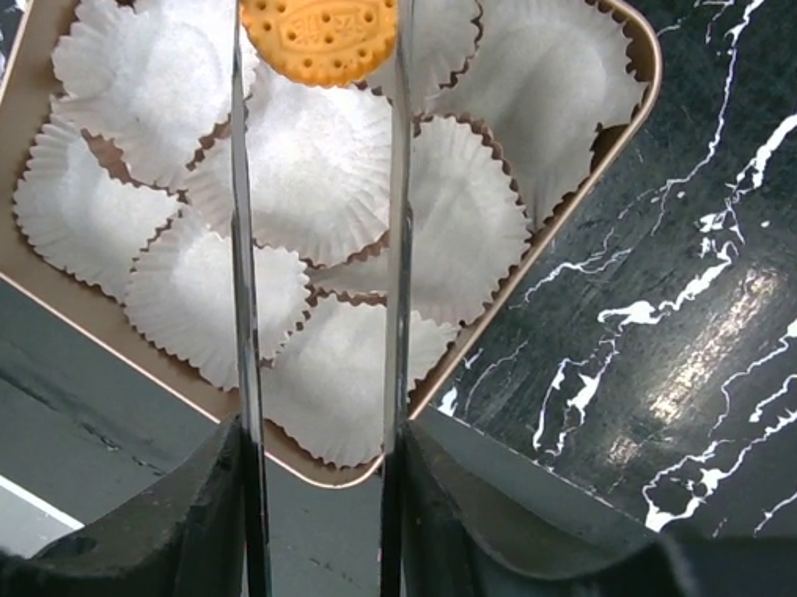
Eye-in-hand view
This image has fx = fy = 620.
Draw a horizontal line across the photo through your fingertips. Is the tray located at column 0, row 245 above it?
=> Yes.
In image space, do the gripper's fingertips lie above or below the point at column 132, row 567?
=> In the shot, the gripper's fingertips are above the point at column 132, row 567.
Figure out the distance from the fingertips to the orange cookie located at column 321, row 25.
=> It measures 101 mm.
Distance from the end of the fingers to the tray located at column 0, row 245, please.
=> 171 mm, roughly.
